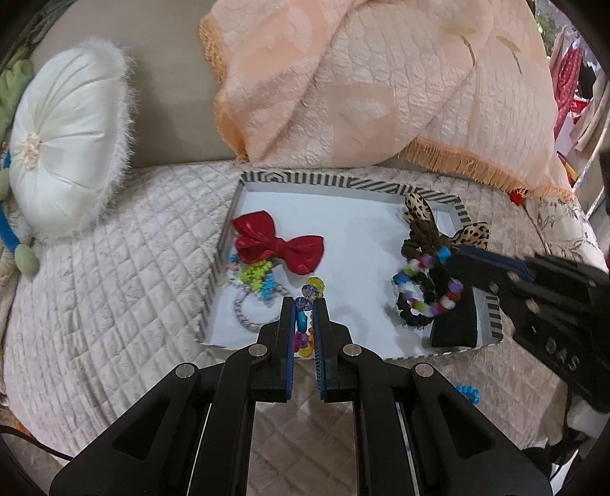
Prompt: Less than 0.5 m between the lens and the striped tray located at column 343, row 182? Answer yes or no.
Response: Yes.

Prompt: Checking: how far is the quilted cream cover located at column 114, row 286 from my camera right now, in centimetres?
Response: 23.9 cm.

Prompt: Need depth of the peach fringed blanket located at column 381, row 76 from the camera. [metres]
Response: 0.255 m.

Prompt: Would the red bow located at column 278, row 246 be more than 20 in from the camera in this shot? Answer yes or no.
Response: No.

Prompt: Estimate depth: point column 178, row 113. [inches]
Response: 12.9 in.

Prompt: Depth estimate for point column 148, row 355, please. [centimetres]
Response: 19.9 cm.

